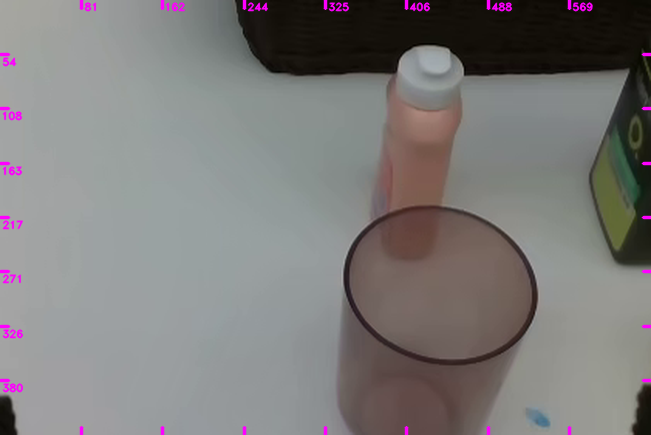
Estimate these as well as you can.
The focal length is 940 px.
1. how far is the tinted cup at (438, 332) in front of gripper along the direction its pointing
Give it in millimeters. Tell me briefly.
Roughly 219 millimetres ahead of the tips.
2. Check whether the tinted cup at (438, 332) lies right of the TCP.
Yep.
